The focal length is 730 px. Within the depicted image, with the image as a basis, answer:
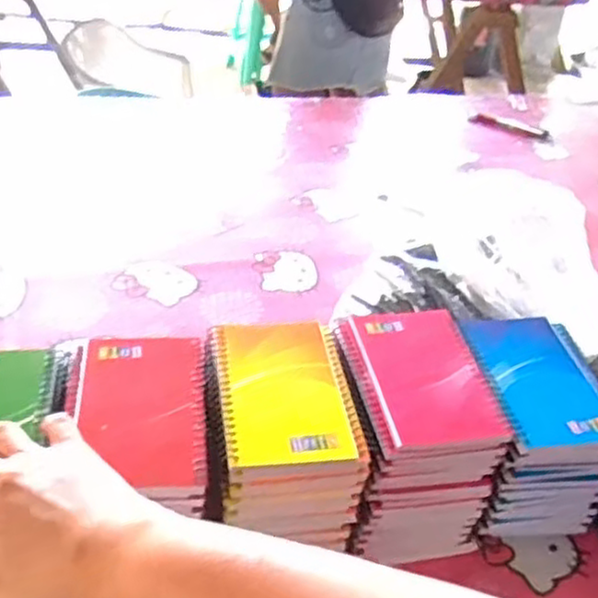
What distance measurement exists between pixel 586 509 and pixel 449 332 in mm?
169

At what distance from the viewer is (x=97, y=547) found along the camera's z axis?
33.8 cm

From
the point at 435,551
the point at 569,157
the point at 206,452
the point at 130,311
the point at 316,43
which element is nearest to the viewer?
the point at 206,452

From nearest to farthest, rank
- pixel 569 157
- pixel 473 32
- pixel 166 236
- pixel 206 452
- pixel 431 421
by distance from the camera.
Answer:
pixel 206 452, pixel 431 421, pixel 166 236, pixel 569 157, pixel 473 32

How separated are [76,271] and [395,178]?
47.1 cm

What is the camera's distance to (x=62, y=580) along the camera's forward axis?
0.338 meters

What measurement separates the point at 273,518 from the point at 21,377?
0.630ft

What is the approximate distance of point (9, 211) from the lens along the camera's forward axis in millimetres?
870

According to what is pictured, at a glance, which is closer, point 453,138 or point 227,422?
point 227,422

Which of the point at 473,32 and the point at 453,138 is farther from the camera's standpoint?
the point at 473,32

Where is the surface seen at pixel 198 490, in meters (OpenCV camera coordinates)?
(-0.061, 0.116, 0.444)

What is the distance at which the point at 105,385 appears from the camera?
492 millimetres

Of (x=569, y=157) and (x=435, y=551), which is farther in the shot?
(x=569, y=157)

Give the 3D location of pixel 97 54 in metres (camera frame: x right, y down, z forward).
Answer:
(-0.600, -0.725, 2.152)

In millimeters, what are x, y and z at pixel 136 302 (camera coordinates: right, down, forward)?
(-170, 3, 766)

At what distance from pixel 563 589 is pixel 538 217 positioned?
0.351 metres

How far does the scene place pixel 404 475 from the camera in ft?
1.633

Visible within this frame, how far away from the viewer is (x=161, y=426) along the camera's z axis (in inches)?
18.62

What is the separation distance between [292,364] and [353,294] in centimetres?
27.3

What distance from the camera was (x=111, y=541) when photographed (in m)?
0.338

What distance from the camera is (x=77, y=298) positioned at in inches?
29.83

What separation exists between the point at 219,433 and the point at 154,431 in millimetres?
42

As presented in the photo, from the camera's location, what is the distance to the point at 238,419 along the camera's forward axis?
0.474 meters
